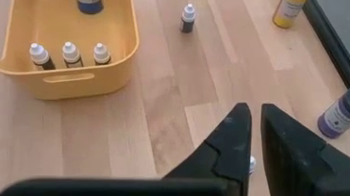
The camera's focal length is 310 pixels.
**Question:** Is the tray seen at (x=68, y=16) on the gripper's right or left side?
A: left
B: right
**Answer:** A

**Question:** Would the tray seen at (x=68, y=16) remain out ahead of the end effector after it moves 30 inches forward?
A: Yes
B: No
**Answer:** B

